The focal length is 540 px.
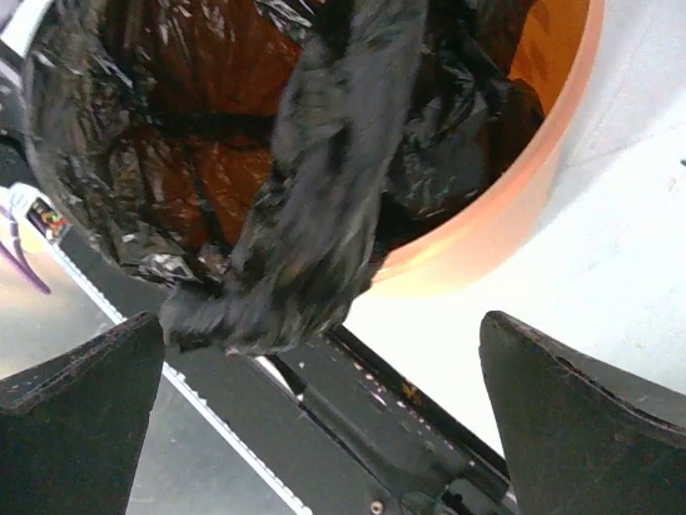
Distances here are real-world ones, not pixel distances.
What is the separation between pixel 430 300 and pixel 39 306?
42.2 centimetres

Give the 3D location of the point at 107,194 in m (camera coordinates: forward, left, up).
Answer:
(0.255, 0.114, 0.030)

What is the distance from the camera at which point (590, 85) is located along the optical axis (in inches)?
16.59

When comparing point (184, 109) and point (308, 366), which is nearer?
point (184, 109)

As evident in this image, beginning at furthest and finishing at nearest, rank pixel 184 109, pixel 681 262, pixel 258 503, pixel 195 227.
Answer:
1. pixel 258 503
2. pixel 681 262
3. pixel 184 109
4. pixel 195 227

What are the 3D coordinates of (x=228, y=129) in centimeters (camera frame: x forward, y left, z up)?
(31.8, 6.8, 7.6)

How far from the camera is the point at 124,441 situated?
0.116m

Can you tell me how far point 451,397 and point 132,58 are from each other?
32.3 cm

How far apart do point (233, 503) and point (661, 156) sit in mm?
442

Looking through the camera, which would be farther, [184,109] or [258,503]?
[258,503]

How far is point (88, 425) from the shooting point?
97mm

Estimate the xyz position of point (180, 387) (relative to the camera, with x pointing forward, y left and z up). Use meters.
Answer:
(0.501, 0.152, -0.122)

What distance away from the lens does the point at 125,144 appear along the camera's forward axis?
0.893 ft

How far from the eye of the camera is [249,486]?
466mm

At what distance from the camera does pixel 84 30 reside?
0.892 feet

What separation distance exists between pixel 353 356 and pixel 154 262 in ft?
0.798

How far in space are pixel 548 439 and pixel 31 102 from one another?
0.278m

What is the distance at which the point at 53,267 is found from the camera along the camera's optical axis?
576mm

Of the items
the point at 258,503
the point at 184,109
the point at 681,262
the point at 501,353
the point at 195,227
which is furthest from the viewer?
the point at 258,503

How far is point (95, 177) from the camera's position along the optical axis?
257mm

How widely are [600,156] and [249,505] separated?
15.87 inches

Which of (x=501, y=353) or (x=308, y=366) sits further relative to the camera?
(x=308, y=366)

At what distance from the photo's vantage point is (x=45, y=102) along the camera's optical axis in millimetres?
262
